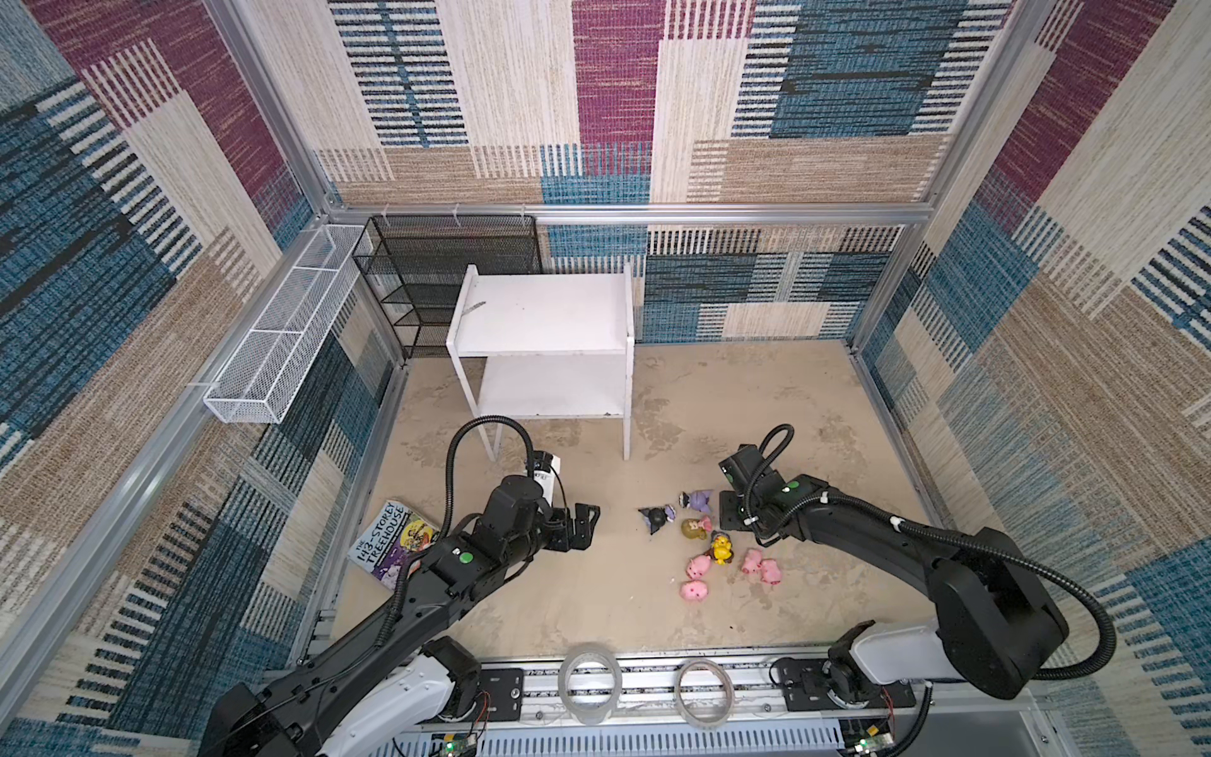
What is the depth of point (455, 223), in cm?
95.0
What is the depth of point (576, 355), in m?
0.77
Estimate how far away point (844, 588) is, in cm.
85.2
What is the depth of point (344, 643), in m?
0.47
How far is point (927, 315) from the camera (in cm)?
100.1
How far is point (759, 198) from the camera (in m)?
0.97
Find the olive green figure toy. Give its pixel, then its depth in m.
(691, 527), 0.894 m
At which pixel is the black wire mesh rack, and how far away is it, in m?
(415, 272), 1.097 m
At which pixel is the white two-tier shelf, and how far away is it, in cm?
(577, 349), 76.5 cm
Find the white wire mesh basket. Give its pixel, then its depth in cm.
(274, 352), 75.5 cm
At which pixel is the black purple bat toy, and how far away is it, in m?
(655, 516), 0.917 m
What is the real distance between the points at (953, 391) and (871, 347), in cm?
30.4
